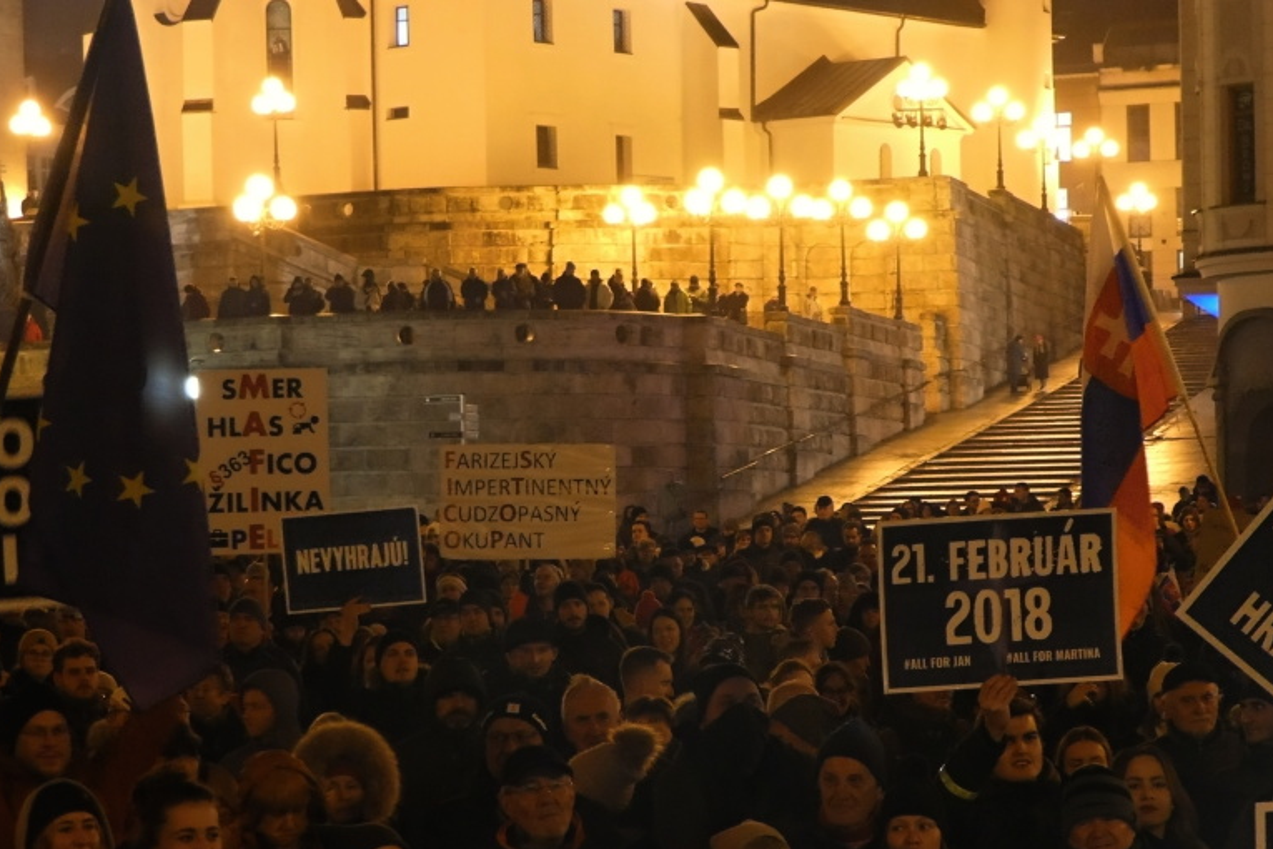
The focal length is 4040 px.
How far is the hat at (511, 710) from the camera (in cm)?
1190.0
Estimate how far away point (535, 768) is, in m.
10.34
